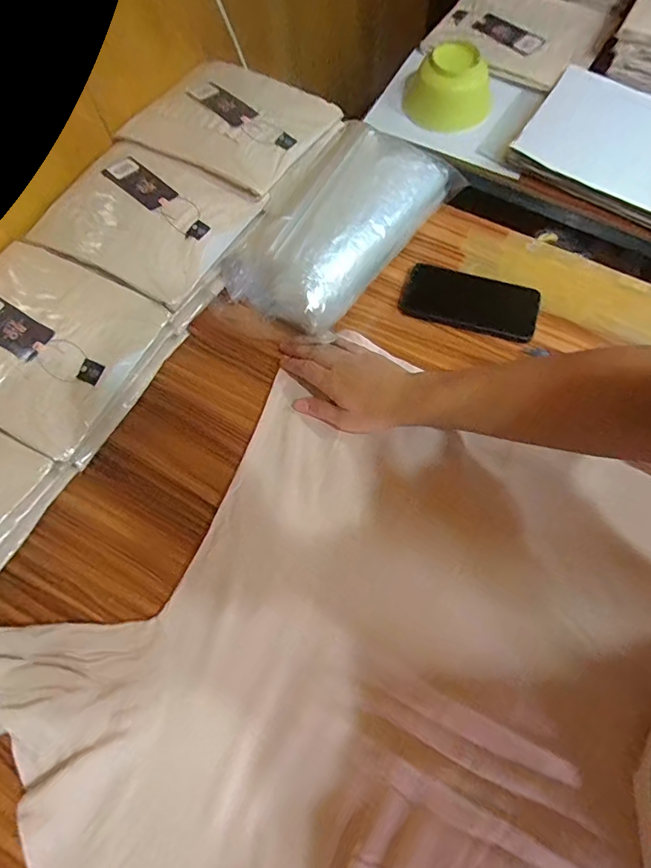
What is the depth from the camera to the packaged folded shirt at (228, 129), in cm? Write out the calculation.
Edges: (114, 137), (342, 111)
Physical size across the line of sight: about 32.4 cm
Size in the image = sqrt((342 - 114)^2 + (137 - 111)^2) = 229 px
Focal length: about 470 px
Depth = focal length * physical size / size in the image = 470 * 32.4 / 229 = 66.5 cm
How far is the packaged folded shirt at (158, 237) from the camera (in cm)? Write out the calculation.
Edges: (24, 239), (262, 201)
Physical size across the line of sight: about 31.4 cm
Size in the image = sqrt((262 - 24)^2 + (239 - 201)^2) = 241 px
Depth = focal length * physical size / size in the image = 470 * 31.4 / 241 = 61.2 cm
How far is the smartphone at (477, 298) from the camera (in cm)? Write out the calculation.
Edges: (402, 285), (537, 317)
Physical size across the line of sight: about 17.7 cm
Size in the image = sqrt((537 - 402)^2 + (317 - 285)^2) = 139 px
Depth = focal length * physical size / size in the image = 470 * 17.7 / 139 = 59.8 cm
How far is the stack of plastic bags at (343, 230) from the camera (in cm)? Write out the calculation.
Edges: (409, 142), (255, 311)
Physical size across the line of sight: about 29.2 cm
Size in the image = sqrt((409 - 255)^2 + (311 - 142)^2) = 229 px
Depth = focal length * physical size / size in the image = 470 * 29.2 / 229 = 59.9 cm
